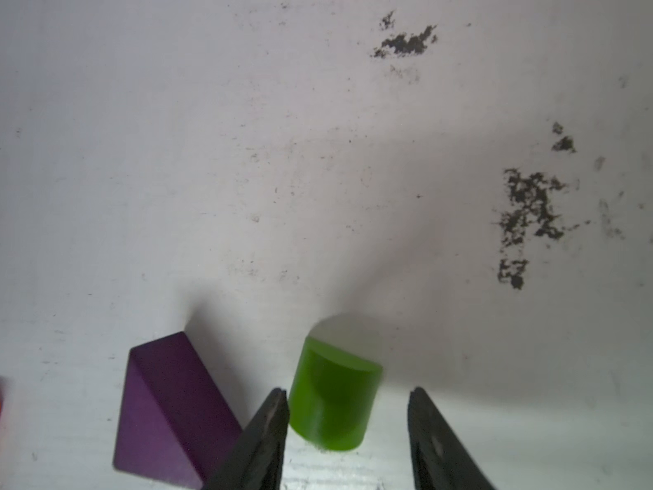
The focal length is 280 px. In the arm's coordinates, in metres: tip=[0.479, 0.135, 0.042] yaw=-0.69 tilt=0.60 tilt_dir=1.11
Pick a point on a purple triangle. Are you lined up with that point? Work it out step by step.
Purple triangle: at (167, 398)
Spot straight below the gripper: (354, 390)
Gap right in the image ≈ -0.071 m
Gap up in the image ≈ -0.002 m
Image right, in the arm's axes = (cos(yaw), sin(yaw)) = (cos(-0.69), sin(-0.69)) = (0.771, -0.637)
Image up, in the arm's axes = (-sin(yaw), cos(yaw)) = (0.637, 0.771)
Move = gap right * image right + gap up * image up = -0.071 * (0.771, -0.637) + (-0.002) * (0.637, 0.771) = (-0.056, 0.044) m
New position = tip + move = (0.479, 0.135) + (-0.056, 0.044) = (0.423, 0.179) m
Length of the move = sqrt((-0.056)^2 + 0.044^2) = 0.071 m
Lined up (within 0.02 m)? 0.071 >= 0.02, so no
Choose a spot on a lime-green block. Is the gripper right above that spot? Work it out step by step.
Lime-green block: at (333, 412)
Spot straight below the gripper: (354, 390)
Gap right in the image ≈ -0.008 m
Gap up in the image ≈ -0.007 m
Image right, in the arm's axes = (cos(yaw), sin(yaw)) = (cos(-0.69), sin(-0.69)) = (0.771, -0.637)
Image up, in the arm's axes = (-sin(yaw), cos(yaw)) = (0.637, 0.771)
Move = gap right * image right + gap up * image up = -0.008 * (0.771, -0.637) + (-0.007) * (0.637, 0.771) = (-0.011, 0.000) m
New position = tip + move = (0.479, 0.135) + (-0.011, 0.000) = (0.468, 0.135) m
Length of the move = sqrt((-0.011)^2 + 0.000^2) = 0.011 m
Lined up (within 0.02 m)? 0.011 < 0.02, so yes
